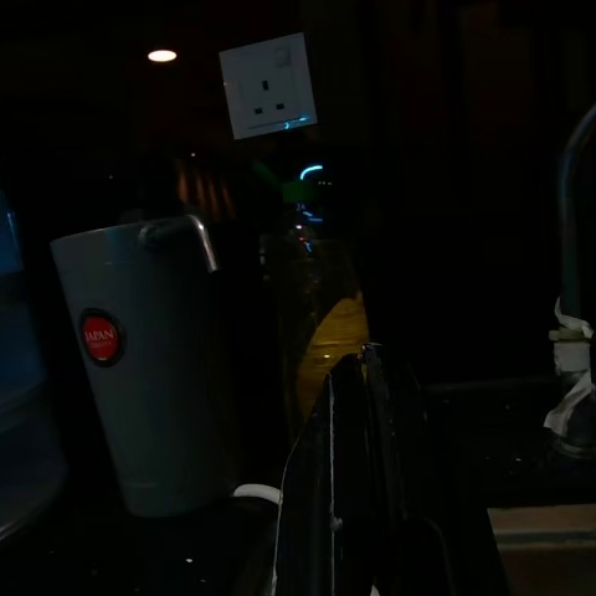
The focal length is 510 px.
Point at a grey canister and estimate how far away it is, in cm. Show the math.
Location: (137, 279)
Opposite edges: (125, 225), (205, 503)
Span in pixels = √((205 − 125)² + (503 − 225)²) = 289 px
Actual span ≈ 23.3 cm
Distance from the camera = focal length × actual span ÷ span in pixels = 510 × 23.3 ÷ 289 = 41.1 cm
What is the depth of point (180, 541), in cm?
37.9
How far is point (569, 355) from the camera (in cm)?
40.0
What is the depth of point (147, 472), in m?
0.404
